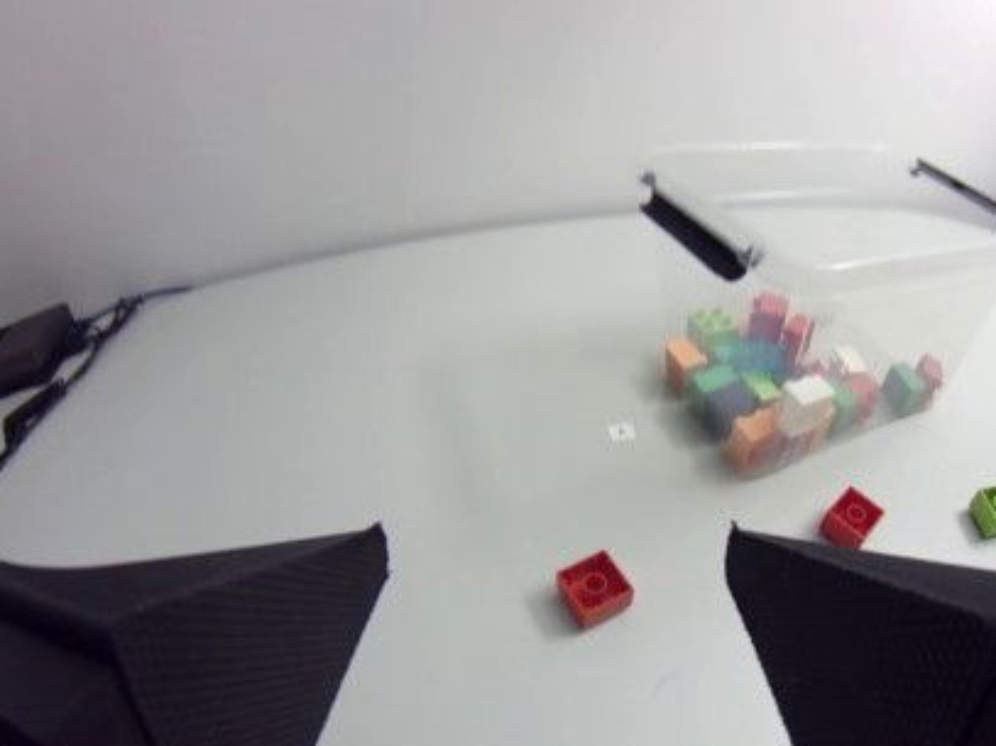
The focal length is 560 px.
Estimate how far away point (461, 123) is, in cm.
58.9
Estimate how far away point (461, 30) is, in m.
0.51
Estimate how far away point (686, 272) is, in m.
0.37
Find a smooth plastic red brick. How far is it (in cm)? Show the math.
Pixel: (590, 583)
Opposite edges: (566, 603), (623, 574)
Span in the image = √((623 − 566)² + (603 − 574)²) = 64 px
Physical span ≈ 3.6 cm
Depth = focal length × physical span ÷ span in the image = 560 × 3.6 ÷ 64 = 31.5 cm
